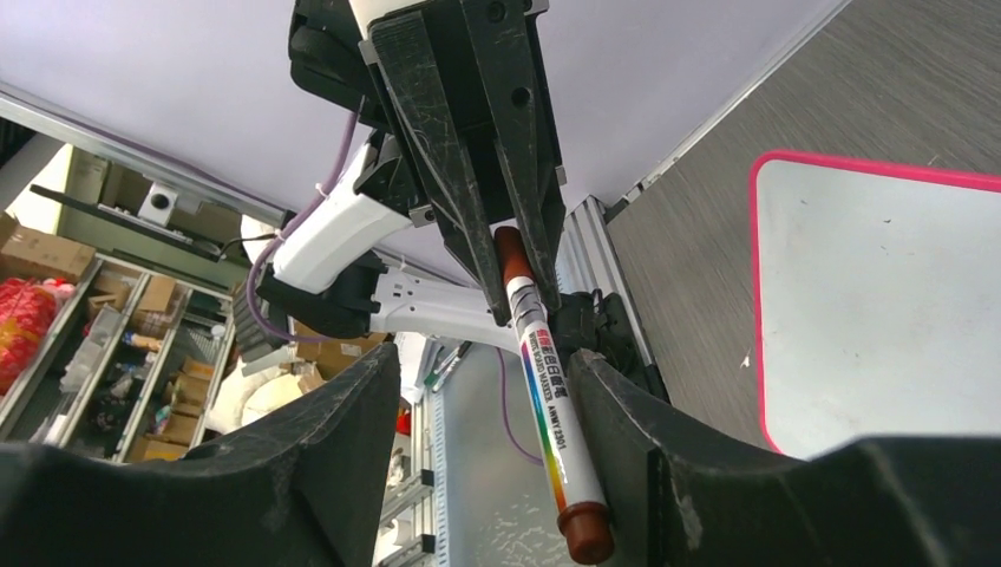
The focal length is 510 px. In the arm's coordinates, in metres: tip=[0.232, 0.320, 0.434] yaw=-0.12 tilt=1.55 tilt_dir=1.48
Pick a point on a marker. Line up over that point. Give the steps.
Marker: at (582, 520)
Going straight down, the gripper lands at: (949, 547)
Gap right in the picture ~ 0.036 m (as if seen from straight overhead; perspective puts the point's pixel left of the landing spot)
Gap up in the picture ~ -0.054 m (as if seen from straight overhead; perspective puts the point's pixel above the landing spot)
Picture right, in the arm's axes = (cos(yaw), sin(yaw)) = (cos(-0.12), sin(-0.12)) = (0.993, -0.120)
Picture up, in the arm's axes = (-sin(yaw), cos(yaw)) = (0.120, 0.993)
Move = gap right * picture right + gap up * picture up = 0.036 * (0.993, -0.120) + (-0.054) * (0.120, 0.993) = (0.029, -0.058) m
Target = tip + move = (0.232, 0.320) + (0.029, -0.058) = (0.261, 0.262) m
Distance to move = sqrt(0.029**2 + (-0.058)**2) = 0.065 m
Lined up already (within 0.02 m)? 0.065 >= 0.02, so no
